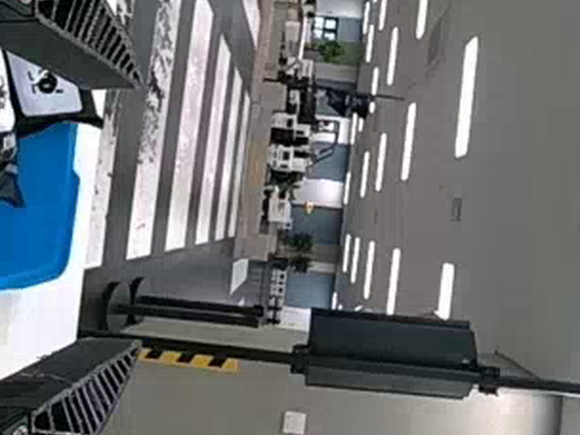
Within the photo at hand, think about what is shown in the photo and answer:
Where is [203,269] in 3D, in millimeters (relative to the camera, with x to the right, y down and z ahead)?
(-966, 584, 4625)

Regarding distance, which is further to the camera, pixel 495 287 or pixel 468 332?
pixel 495 287

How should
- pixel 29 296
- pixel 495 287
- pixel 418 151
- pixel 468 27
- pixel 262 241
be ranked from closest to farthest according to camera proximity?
pixel 29 296
pixel 495 287
pixel 468 27
pixel 418 151
pixel 262 241

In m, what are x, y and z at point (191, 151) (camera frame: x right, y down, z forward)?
(-0.874, -0.588, 3.684)

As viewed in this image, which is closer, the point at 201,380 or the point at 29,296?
the point at 29,296

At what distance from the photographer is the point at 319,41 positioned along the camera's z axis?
9812mm

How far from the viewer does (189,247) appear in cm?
399.1

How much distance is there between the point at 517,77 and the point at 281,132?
18.736 ft

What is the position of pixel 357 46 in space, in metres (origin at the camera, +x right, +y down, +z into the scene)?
(1.619, -4.092, 9.779)

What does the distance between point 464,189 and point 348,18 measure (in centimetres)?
730.6

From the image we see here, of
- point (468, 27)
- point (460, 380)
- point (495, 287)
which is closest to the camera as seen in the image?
point (460, 380)

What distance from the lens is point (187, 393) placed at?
239.9 centimetres

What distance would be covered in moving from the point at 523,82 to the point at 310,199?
7493 mm

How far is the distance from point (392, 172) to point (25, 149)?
730.9cm

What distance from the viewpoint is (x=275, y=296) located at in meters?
10.451

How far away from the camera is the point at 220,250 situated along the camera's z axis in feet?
17.901

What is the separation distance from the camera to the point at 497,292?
10.649ft

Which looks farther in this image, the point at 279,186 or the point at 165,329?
the point at 279,186

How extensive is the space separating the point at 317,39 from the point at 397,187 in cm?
492.3

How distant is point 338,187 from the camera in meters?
10.307

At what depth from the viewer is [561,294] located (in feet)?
8.085

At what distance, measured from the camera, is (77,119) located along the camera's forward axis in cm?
45.3

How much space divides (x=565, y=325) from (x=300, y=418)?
1651 millimetres
